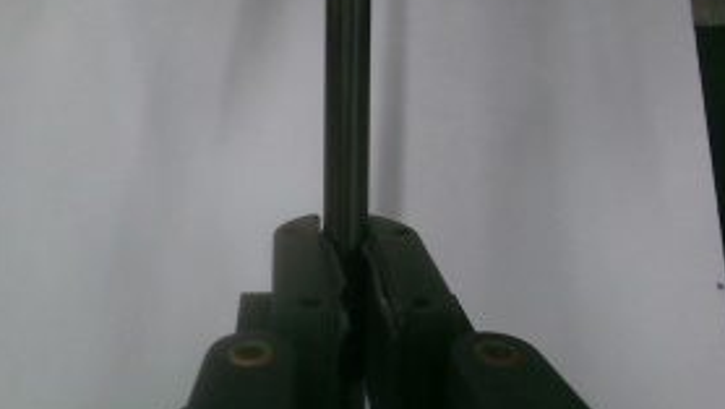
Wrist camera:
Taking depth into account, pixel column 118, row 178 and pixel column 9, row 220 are 3.3 cm apart.
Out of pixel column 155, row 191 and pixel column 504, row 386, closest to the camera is pixel column 504, row 386.
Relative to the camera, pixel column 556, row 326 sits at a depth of 16.7 cm.
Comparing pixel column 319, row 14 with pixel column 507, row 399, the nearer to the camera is pixel column 507, row 399.
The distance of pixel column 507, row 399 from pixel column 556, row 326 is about 11.1 cm.
